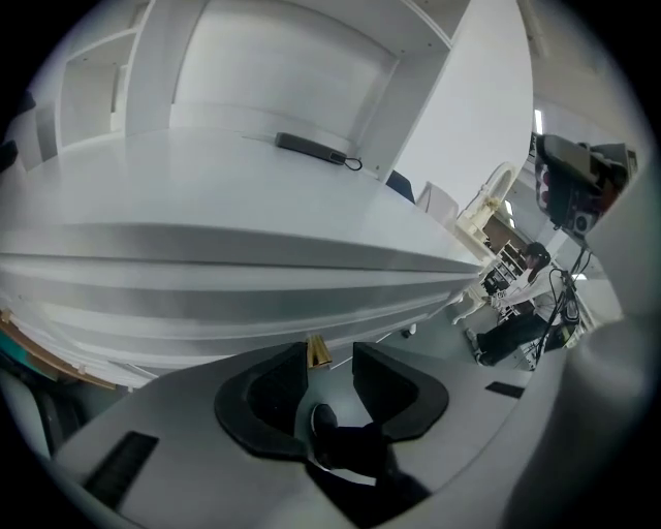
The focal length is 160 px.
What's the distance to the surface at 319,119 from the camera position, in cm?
44.4 cm
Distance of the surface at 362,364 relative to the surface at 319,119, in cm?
69.1 cm
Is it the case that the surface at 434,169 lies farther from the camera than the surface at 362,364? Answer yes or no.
Yes
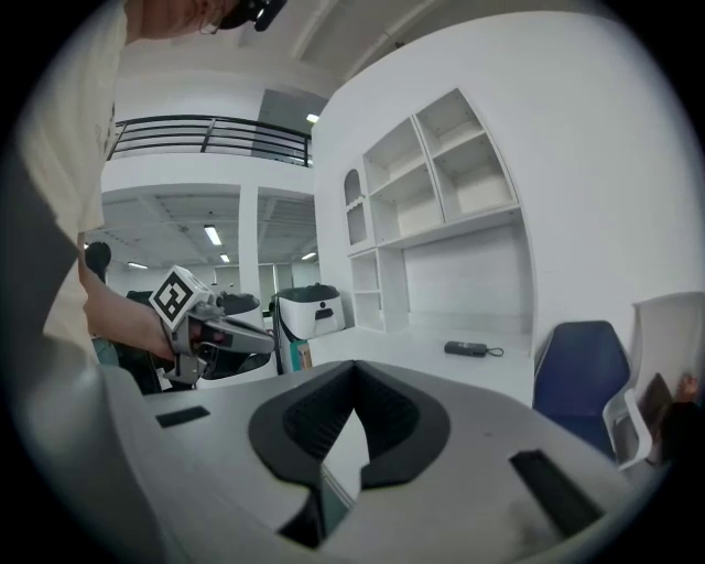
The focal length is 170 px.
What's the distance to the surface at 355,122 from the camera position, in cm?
137.1 cm
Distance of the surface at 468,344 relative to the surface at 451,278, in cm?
40.5 cm
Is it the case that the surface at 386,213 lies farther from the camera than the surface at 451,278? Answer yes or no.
Yes
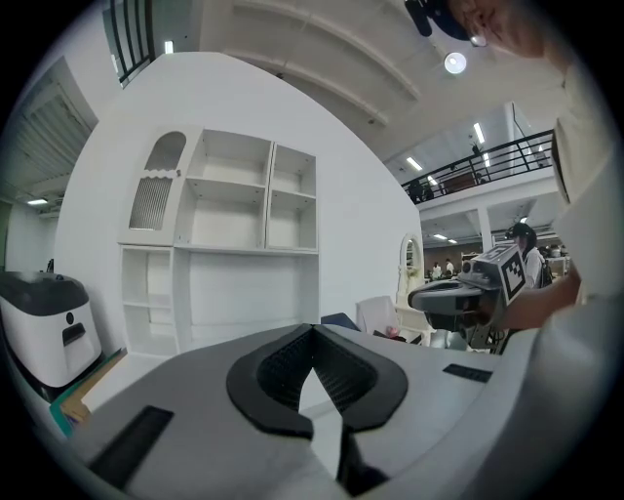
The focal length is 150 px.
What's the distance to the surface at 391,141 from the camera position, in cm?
394.9 cm
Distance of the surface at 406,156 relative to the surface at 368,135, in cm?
154.5 cm
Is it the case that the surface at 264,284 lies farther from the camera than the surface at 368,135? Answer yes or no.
No
